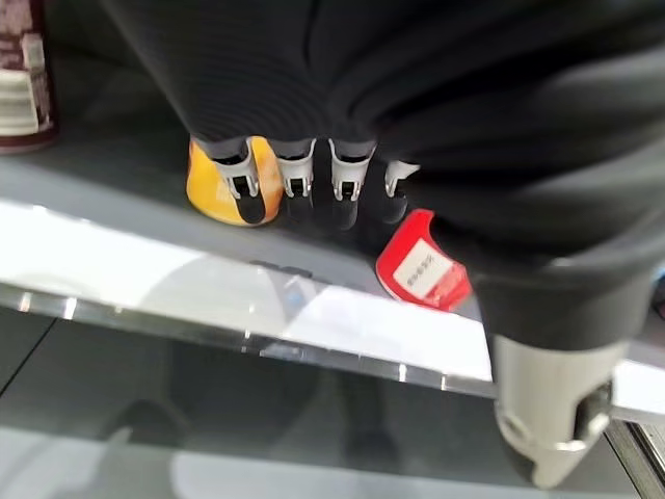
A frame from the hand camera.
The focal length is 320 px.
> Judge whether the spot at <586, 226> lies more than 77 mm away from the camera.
No.
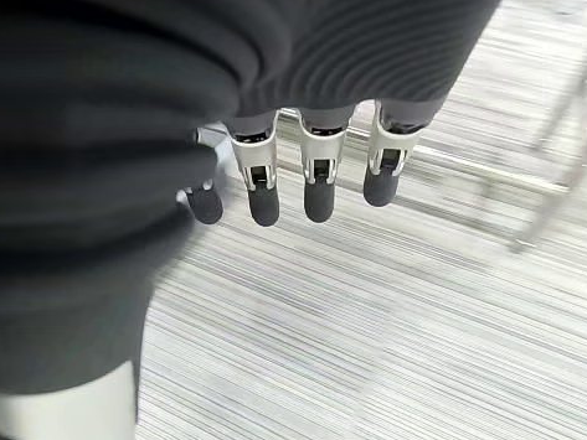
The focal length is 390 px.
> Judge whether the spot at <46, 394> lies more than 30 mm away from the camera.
Yes.
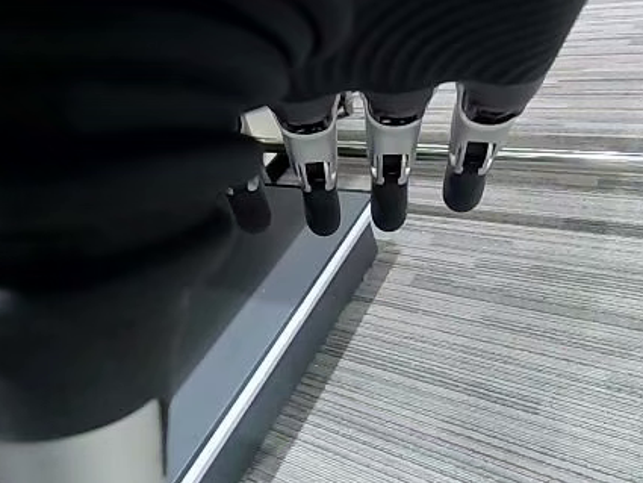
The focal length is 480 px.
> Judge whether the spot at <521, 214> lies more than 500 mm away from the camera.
Yes.
